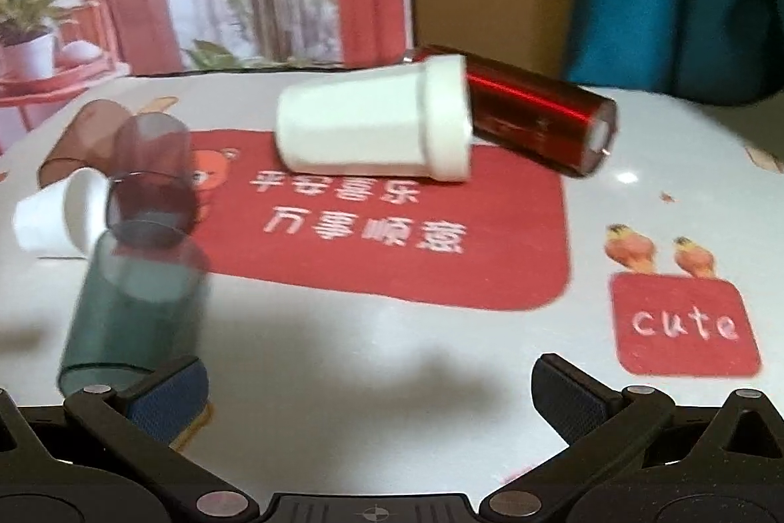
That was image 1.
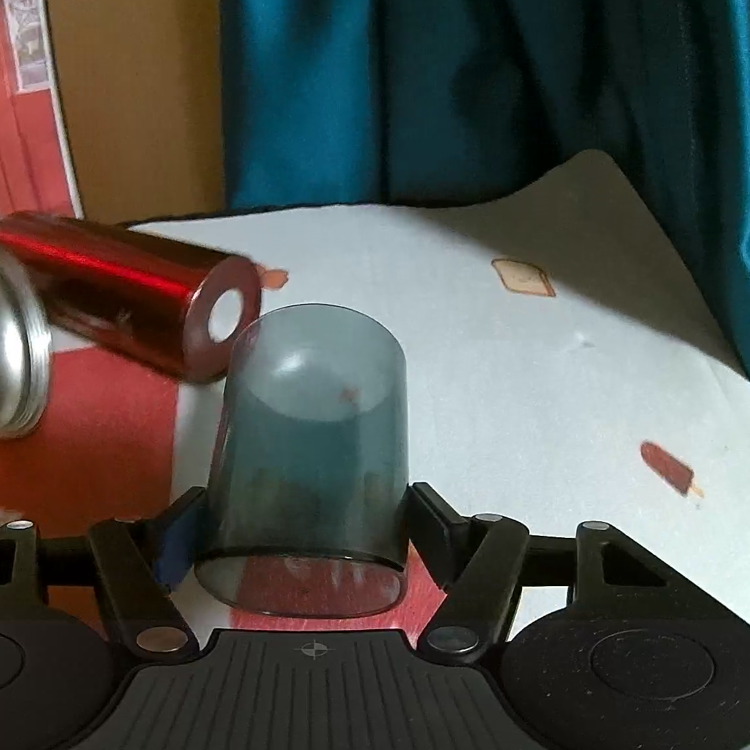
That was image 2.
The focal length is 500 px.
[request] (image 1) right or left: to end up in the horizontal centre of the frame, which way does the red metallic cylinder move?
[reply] left
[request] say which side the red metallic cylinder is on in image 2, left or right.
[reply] left
